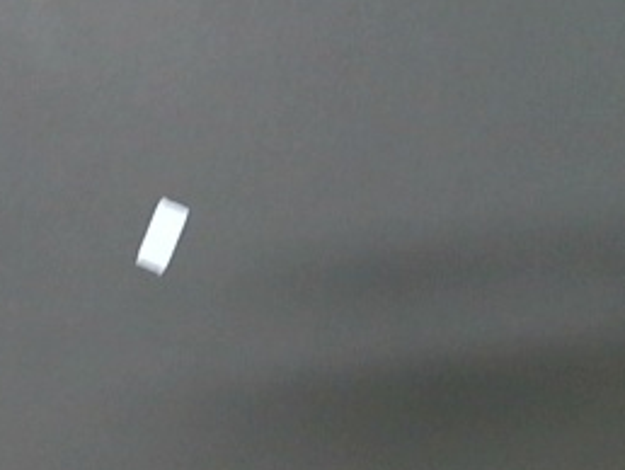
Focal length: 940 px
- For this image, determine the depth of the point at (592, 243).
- around 54.1 centimeters
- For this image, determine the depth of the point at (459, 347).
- around 54.8 centimeters
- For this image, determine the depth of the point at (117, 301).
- around 52.9 centimeters
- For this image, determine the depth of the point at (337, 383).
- around 54.8 centimeters
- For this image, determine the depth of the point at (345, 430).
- around 55.3 centimeters
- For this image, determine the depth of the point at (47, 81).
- around 50.4 centimeters
